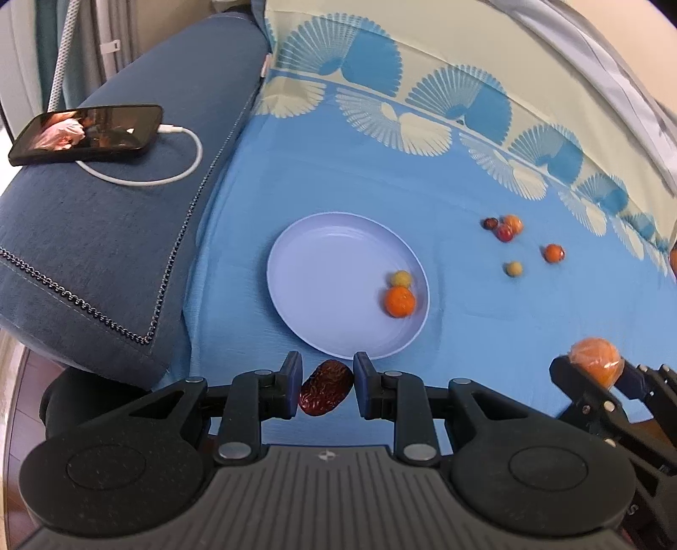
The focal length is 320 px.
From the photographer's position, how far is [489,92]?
1.839 feet

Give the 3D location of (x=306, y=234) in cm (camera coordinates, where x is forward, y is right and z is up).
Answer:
(39.5, -2.9, 6.2)

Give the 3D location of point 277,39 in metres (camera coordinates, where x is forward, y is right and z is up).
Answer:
(0.491, -0.105, 0.496)

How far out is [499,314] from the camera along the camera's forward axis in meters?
0.423

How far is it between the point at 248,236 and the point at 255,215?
1.47 inches

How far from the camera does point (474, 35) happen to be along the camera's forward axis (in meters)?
0.461

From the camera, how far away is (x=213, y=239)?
1.177ft

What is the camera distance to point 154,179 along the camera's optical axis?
0.791ft

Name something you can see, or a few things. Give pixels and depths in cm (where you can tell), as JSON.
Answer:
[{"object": "phone", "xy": [87, 134], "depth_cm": 19.8}, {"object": "wrinkled dark-red date", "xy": [325, 388], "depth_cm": 14.6}, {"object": "lavender plate", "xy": [330, 271], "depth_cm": 38.6}, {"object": "blue sheet", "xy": [339, 178], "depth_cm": 48.7}, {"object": "white cable", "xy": [199, 150]}, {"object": "smaller yellowish fruit", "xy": [401, 278], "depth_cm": 38.5}]

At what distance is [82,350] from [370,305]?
1.006ft

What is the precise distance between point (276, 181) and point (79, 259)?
0.320m

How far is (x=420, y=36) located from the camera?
48.5cm

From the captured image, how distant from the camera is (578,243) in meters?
0.582

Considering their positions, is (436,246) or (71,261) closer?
(71,261)

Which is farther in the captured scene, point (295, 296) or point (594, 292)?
point (594, 292)

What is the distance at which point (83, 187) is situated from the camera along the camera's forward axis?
0.192 meters

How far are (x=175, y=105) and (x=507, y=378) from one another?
1.780ft
